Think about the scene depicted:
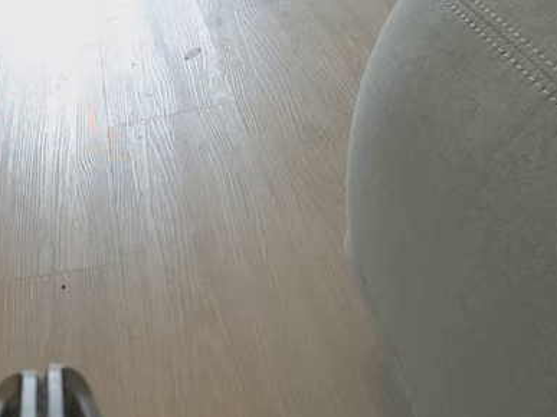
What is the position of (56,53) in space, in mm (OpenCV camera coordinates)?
(-374, -275, 1217)

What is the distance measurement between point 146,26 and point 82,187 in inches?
18.05

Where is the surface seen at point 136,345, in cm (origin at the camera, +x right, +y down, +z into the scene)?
(-13.4, 13.4, 69.2)

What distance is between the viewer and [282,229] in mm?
824

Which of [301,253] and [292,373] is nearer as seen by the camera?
[292,373]

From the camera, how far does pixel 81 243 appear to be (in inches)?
32.29

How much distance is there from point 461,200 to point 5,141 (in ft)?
2.544

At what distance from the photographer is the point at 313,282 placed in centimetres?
75.9

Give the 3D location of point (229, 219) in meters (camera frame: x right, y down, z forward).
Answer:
(-0.055, 0.012, 0.844)

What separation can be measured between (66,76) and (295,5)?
390 millimetres

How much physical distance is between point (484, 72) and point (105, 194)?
1.899ft

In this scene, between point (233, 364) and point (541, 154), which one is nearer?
point (541, 154)

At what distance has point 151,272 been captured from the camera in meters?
0.776

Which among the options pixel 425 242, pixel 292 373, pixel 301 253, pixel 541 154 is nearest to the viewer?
pixel 541 154

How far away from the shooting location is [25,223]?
852mm

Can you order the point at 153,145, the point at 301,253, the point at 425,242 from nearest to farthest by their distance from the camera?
the point at 425,242 → the point at 301,253 → the point at 153,145

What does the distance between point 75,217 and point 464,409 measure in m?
0.560

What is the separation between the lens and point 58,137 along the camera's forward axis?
1.010 m

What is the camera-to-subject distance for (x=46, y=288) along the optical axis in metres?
0.760

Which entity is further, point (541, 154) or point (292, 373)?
point (292, 373)

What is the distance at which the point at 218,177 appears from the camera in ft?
2.972

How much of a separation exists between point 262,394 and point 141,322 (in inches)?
5.74

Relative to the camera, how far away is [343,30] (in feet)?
3.843
